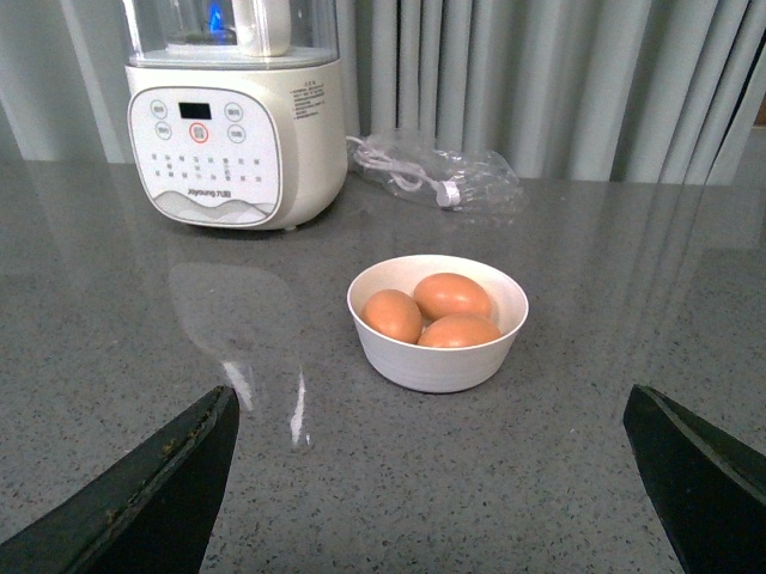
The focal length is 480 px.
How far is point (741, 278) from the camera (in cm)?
44.1
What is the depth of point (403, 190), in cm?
63.1
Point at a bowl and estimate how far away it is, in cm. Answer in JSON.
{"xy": [426, 370], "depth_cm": 28.3}
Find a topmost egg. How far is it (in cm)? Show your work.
Location: (443, 293)
Edges: (414, 297), (487, 294)
Apparent size = sqrt((487 - 414)**2 + (297 - 294)**2) = 73 px
Physical size ~ 5.2 cm
Distance from the camera = focal length * physical size / apparent size = 480 * 5.2 / 73 = 34.2 cm
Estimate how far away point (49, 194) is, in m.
0.635
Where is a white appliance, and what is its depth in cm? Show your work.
Location: (237, 132)
Edges: (129, 117), (342, 109)
Apparent size = sqrt((342 - 129)**2 + (117 - 109)**2) = 213 px
Physical size ~ 20.7 cm
Distance from the camera = focal length * physical size / apparent size = 480 * 20.7 / 213 = 46.6 cm
